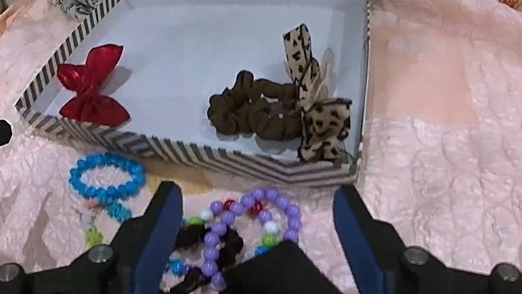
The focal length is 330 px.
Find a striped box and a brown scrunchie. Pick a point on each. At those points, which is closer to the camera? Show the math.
Striped box: pixel (264, 168), depth ≈ 20.8 cm
Brown scrunchie: pixel (262, 107), depth ≈ 23.9 cm
Compare the depths: 20.8 < 23.9
Closer: striped box
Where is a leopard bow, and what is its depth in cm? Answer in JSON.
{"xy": [324, 117], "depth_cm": 18.6}
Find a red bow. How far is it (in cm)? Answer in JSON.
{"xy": [85, 80], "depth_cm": 30.2}
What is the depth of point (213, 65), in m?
0.320
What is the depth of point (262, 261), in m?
0.162
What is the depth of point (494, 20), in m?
0.266
